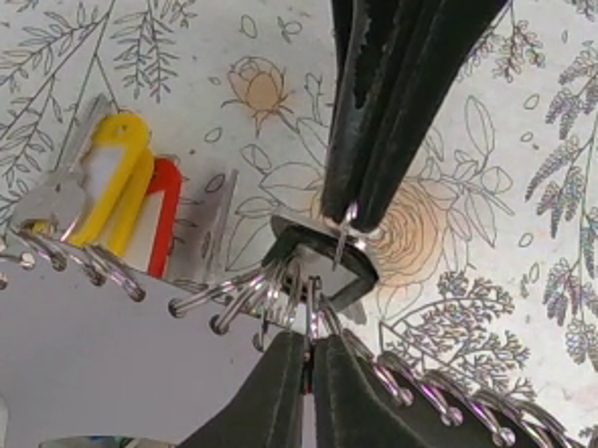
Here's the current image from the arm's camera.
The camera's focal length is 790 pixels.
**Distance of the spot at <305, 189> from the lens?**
It's about 23.1cm away.

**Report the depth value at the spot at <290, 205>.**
Around 22.9cm.

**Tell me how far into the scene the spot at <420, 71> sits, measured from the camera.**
12.4cm from the camera.

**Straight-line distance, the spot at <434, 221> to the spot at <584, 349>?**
Somewhere around 5.6cm.

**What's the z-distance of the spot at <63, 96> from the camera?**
That's 23.4cm.

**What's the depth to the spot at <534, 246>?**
Roughly 23.2cm from the viewpoint.

